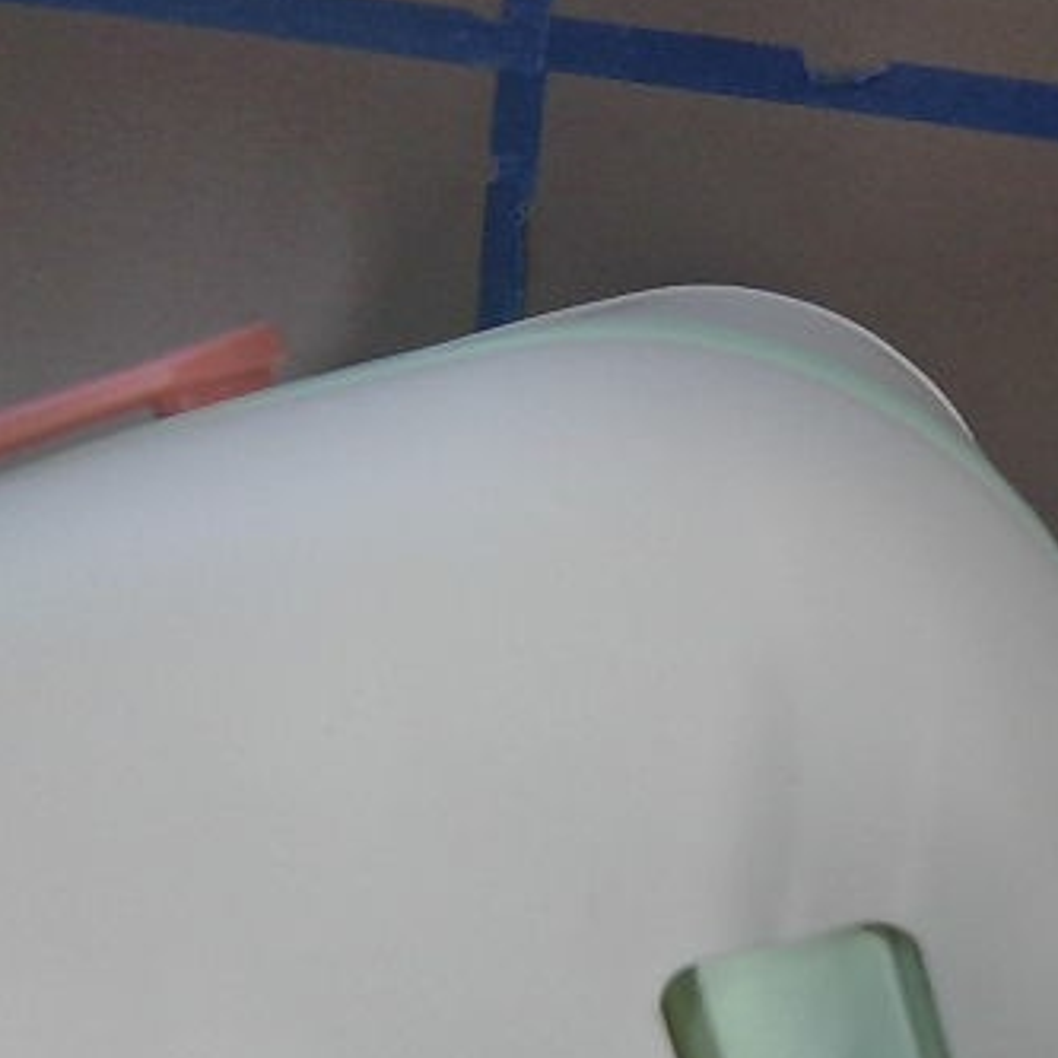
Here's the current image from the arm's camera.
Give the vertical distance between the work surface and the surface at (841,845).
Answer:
The surface at (841,845) is 18.2 cm above the work surface.
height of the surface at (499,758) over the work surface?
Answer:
Relative to the work surface, the height of the surface at (499,758) is 18.4 cm.
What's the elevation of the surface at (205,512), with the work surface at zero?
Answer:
The surface at (205,512) is 17.7 cm above the work surface.
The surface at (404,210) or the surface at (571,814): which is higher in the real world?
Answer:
Of the surface at (404,210) and the surface at (571,814), the surface at (571,814) is higher.
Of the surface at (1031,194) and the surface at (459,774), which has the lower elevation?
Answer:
The one that's lower is the surface at (1031,194).
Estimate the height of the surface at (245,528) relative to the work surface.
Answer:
Measured up from the work surface, the surface at (245,528) is at 17.8 cm.
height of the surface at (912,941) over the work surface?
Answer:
Relative to the work surface, the height of the surface at (912,941) is 18.2 cm.
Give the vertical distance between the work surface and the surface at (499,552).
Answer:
Measured up from the work surface, the surface at (499,552) is at 18.0 cm.
